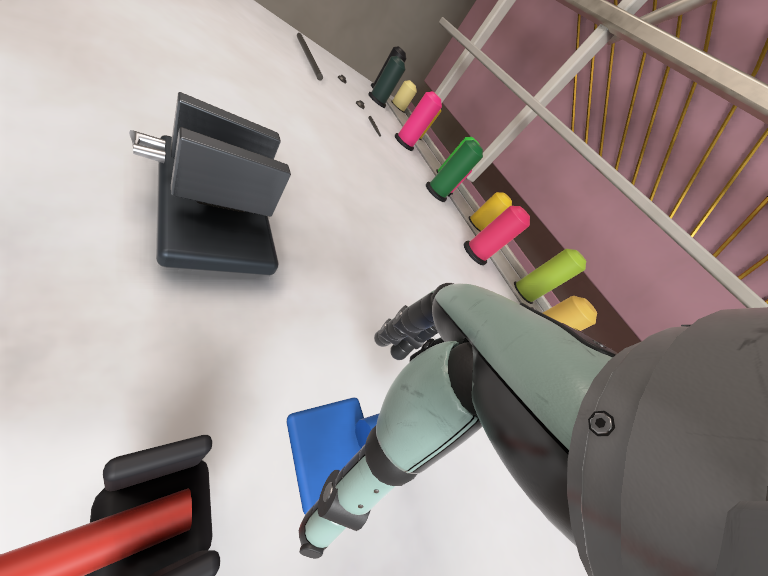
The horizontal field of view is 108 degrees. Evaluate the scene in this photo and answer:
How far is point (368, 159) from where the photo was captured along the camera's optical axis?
952 mm

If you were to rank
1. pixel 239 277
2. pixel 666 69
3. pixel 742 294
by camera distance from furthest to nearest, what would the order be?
pixel 666 69, pixel 742 294, pixel 239 277

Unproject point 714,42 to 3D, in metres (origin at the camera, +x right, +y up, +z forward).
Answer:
(1.442, 1.071, 1.226)

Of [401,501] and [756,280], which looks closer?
[401,501]

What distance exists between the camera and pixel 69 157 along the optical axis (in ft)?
1.189

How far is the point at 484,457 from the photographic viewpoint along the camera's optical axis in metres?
0.479

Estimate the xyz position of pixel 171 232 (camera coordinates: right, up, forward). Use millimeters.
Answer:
(-254, 66, 335)

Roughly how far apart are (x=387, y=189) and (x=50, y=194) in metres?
0.728

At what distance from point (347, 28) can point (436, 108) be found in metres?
2.306

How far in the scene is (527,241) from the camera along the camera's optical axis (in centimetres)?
254.3

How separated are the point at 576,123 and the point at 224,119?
1.942 meters

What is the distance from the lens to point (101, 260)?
0.316 m

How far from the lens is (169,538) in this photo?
0.164 m

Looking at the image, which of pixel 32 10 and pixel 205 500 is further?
pixel 32 10

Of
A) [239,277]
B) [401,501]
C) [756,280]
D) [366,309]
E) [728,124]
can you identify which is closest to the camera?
[401,501]

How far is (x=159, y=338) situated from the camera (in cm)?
30.5

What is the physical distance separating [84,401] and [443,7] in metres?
3.922

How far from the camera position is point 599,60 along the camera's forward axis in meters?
1.536

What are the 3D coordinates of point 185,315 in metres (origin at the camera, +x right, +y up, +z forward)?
(-0.236, -0.033, 0.334)

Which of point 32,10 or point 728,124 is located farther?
point 728,124

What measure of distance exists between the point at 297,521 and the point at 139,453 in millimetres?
198

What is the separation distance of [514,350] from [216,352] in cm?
35.2

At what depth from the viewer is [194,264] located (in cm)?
34.3
